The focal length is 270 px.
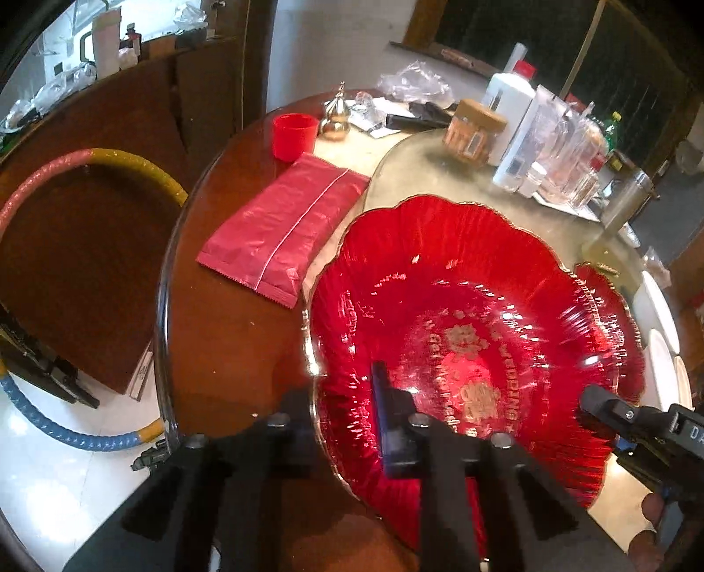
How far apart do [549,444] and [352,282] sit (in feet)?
0.479

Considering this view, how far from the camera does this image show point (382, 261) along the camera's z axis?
0.460 ft

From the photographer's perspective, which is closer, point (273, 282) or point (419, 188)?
point (273, 282)

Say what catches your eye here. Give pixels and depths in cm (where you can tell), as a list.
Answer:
- red packet (281, 229): 19.5 cm
- coloured hoop (88, 160)
- red cup (293, 135): 24.9 cm

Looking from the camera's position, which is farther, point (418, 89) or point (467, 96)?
point (467, 96)

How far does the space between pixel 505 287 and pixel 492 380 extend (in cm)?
6.6

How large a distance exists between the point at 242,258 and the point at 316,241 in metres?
0.056

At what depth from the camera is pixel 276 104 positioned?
135.8 cm

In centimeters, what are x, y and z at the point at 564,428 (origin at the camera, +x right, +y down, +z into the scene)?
(12.6, 7.6, 10.7)

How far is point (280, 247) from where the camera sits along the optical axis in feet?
0.613

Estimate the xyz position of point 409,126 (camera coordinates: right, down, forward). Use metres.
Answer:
(0.101, -0.283, 0.374)

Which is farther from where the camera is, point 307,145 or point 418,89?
point 418,89

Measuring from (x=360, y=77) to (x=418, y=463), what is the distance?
1654 mm

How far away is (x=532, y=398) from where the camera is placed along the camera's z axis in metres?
0.133

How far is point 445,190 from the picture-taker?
0.295 metres

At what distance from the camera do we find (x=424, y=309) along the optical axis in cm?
15.3

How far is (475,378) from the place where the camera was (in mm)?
138

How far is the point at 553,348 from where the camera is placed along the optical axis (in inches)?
5.68
